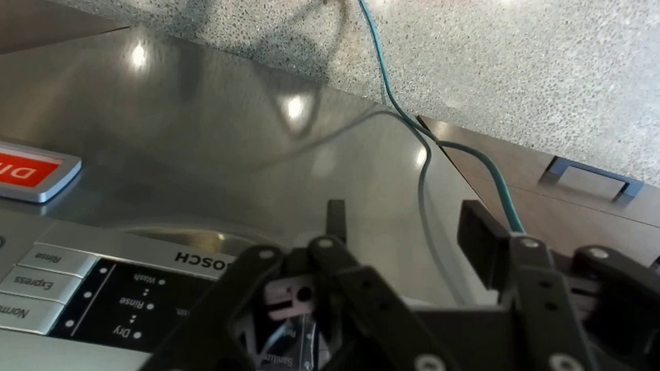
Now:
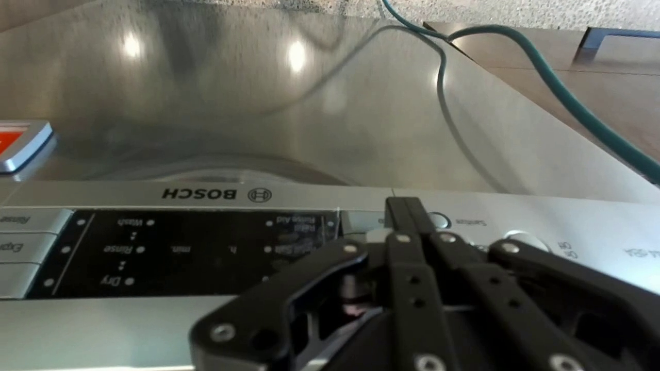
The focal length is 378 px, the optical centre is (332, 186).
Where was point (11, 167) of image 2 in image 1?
[43, 198]
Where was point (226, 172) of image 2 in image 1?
[226, 238]
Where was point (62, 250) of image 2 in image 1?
[84, 295]
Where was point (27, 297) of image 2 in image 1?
[49, 334]
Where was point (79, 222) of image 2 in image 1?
[102, 271]
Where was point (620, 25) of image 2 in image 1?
[584, 155]
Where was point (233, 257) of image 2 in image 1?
hidden
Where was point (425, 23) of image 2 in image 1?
[418, 116]
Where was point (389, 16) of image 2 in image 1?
[388, 102]
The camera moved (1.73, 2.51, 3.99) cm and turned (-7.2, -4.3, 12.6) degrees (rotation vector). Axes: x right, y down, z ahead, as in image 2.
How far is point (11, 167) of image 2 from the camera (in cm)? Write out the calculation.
Match in image 1: (43, 198)
Lens distortion: small
Without the rotation = (43, 198) rotated by (7.2, 4.3, -12.6) degrees = (91, 208)
Parallax in x = 91 - 11 = 80 px
Pixels from centre = 91 - 332 = -241 px
Depth = (focal length * move right - pixels from centre * move ahead) / parallax = (378 * 1.73 - (-241) * 3.99) / 80 = (653.94 - (-961.59)) / 80 = 1615.53 / 80 = 20.2 cm
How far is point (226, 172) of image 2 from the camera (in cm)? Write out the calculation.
Match in image 1: (226, 238)
Lens distortion: small
Without the rotation = (226, 238) rotated by (7.2, 4.3, -12.6) degrees = (265, 208)
Parallax in x = 265 - 226 = 39 px
Pixels from centre = 265 - 332 = -67 px
Depth = (focal length * move right - pixels from centre * move ahead) / parallax = (378 * 1.73 - (-67) * 3.99) / 39 = (653.94 - (-267.33)) / 39 = 921.27 / 39 = 23.6 cm
